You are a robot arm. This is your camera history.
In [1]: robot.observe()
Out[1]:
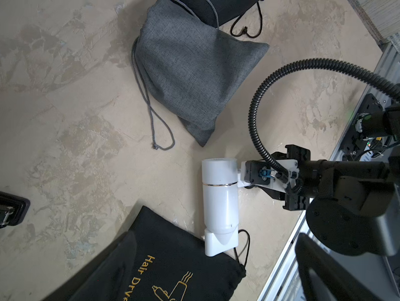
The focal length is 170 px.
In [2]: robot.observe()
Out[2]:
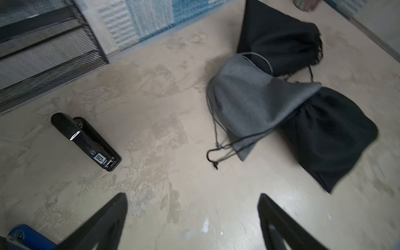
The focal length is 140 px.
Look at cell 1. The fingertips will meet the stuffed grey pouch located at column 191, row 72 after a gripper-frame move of 2 inches left, 3 inches up and 9 inches forward.
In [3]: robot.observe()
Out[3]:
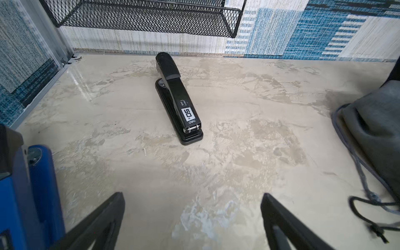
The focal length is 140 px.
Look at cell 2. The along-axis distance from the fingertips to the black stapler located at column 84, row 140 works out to 7 inches.
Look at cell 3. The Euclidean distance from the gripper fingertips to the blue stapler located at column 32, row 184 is 7 inches.
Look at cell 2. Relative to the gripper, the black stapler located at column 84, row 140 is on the left.
